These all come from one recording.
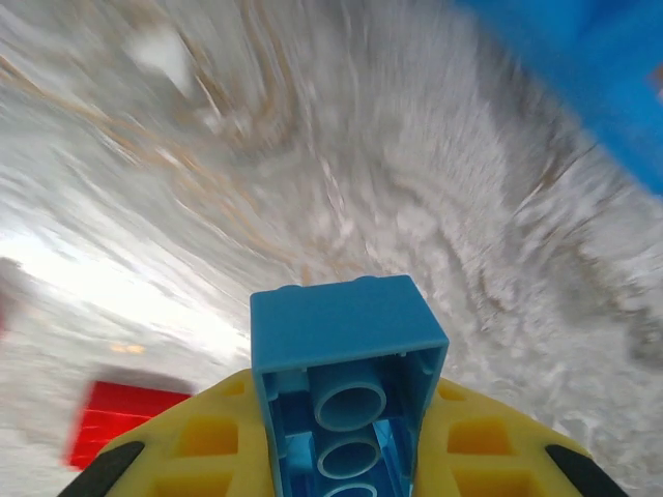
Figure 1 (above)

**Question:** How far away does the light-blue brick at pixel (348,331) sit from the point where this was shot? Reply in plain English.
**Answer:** About 66 mm.

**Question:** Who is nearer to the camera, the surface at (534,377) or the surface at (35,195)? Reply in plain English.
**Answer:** Should be the surface at (35,195).

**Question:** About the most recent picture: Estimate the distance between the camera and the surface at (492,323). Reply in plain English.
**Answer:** That's 250 mm.

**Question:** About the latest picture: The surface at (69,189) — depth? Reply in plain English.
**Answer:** I'd say 157 mm.

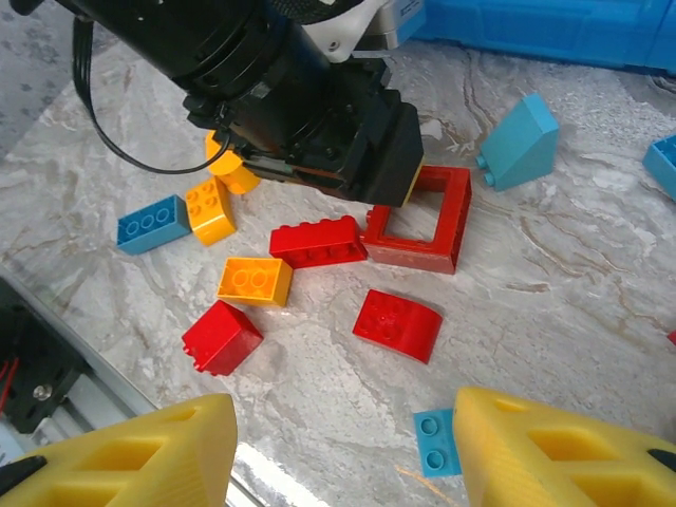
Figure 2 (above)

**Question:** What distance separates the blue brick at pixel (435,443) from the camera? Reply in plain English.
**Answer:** 211 mm, roughly.

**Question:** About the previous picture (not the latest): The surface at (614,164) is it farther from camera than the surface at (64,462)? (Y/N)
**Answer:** Y

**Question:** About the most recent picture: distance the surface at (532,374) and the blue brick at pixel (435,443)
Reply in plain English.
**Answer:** Looks like 72 mm.

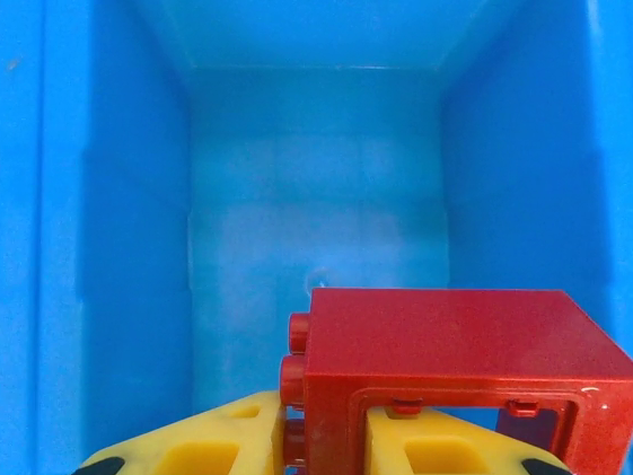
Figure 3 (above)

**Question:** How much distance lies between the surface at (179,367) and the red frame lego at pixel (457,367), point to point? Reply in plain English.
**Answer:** Estimated: 143 mm.

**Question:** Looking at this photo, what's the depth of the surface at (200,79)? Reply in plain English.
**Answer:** 215 mm.

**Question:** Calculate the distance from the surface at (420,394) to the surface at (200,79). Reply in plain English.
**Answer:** About 191 mm, straight-line.

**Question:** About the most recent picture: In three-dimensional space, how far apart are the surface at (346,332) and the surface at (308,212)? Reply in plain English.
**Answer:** My estimate is 141 mm.

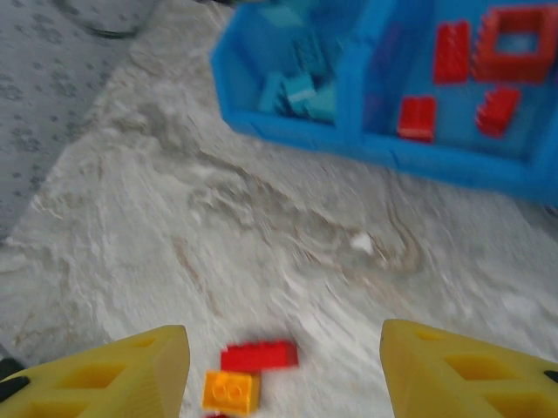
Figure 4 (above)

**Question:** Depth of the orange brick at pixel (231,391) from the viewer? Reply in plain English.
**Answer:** The orange brick at pixel (231,391) sits about 300 mm away.

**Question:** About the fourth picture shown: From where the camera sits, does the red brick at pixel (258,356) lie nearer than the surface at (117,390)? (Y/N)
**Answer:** N

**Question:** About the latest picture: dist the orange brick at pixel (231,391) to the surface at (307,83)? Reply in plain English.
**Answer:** It's about 324 mm.

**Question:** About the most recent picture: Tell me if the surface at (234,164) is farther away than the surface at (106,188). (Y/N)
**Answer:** N

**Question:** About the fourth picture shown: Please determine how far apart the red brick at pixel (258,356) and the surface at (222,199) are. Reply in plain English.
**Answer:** About 187 mm apart.

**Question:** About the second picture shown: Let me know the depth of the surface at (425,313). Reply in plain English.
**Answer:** The camera is 255 mm from the surface at (425,313).

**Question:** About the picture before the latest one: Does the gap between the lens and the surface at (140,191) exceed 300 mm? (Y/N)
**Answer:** N

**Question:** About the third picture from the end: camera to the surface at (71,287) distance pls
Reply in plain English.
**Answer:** The surface at (71,287) sits about 392 mm away.

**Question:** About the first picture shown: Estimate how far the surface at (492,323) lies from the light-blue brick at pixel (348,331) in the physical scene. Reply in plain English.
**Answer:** Approximately 209 mm.

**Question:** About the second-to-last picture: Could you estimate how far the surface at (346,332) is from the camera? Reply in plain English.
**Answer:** I'd estimate 80 mm.

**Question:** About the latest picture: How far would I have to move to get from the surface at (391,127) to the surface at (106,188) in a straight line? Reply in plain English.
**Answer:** About 398 mm apart.

